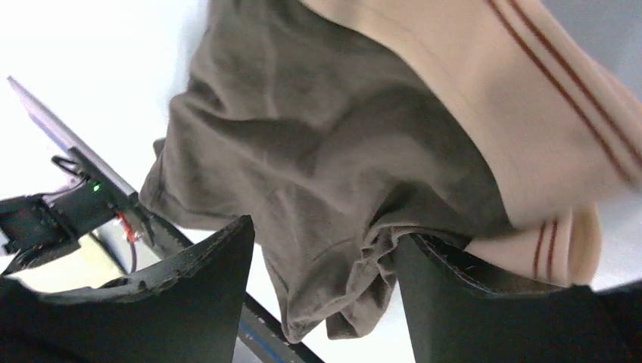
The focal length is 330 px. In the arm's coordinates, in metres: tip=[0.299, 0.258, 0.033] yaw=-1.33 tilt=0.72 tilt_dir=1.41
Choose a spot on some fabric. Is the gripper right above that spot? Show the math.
Fabric: pixel (335, 139)
Going straight down, the gripper lands at: (333, 211)
Offset right in the image ≈ 0.000 m
Offset up in the image ≈ 0.039 m
Image right, in the arm's axes = (cos(yaw), sin(yaw)) = (cos(-1.33), sin(-1.33)) = (0.238, -0.971)
Image up, in the arm's axes = (-sin(yaw), cos(yaw)) = (0.971, 0.238)
Move = offset right × image right + offset up × image up = 0.000 × (0.238, -0.971) + 0.039 × (0.971, 0.238) = (0.038, 0.009) m
New position = tip + move = (0.299, 0.258) + (0.038, 0.009) = (0.337, 0.267) m
Distance to move = √(0.038² + 0.009²) = 0.039 m
Lined up (within 0.02 m)? 0.039 ≥ 0.02, so no
